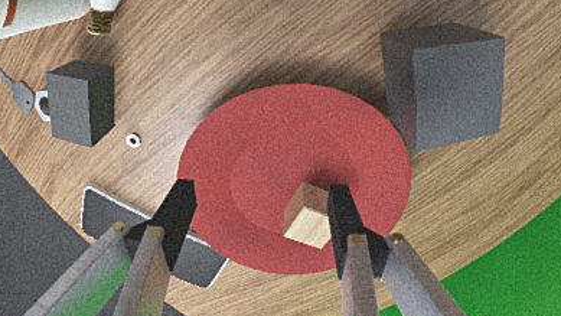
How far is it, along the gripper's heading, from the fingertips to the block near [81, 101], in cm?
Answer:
4.3
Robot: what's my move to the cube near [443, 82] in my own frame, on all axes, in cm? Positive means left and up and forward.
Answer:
(-9.1, 5.1, 2.1)
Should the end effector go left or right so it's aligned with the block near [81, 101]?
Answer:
left
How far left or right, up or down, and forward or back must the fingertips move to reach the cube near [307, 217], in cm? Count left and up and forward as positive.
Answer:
(-2.7, -5.0, 4.5)
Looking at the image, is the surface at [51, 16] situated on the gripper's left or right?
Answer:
left
